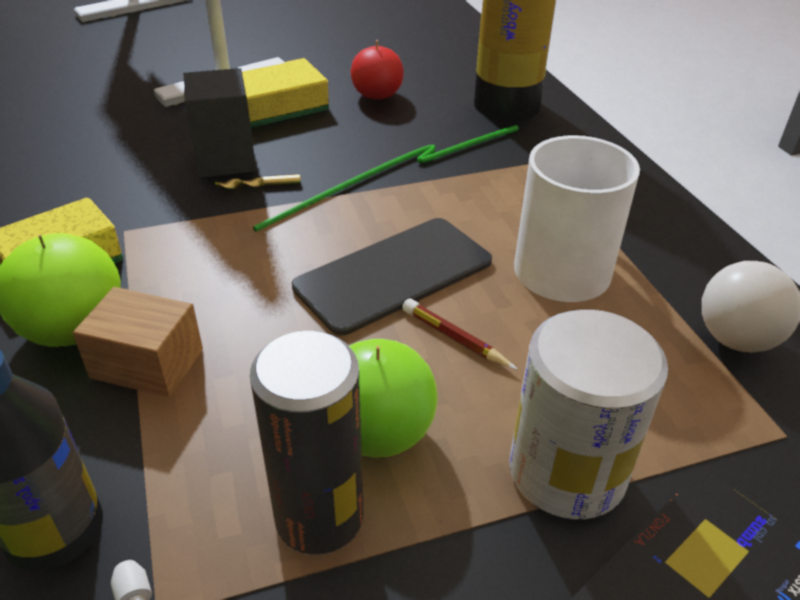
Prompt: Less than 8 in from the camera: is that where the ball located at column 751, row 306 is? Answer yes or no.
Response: no

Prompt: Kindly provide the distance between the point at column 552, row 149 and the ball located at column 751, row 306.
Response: roughly 7.5 in

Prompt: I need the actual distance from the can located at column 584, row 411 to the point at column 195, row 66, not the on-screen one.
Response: My estimate is 28.8 in.

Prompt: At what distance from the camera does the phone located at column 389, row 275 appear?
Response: Approximately 24.2 in.

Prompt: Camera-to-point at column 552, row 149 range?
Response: It's about 23.5 in away.

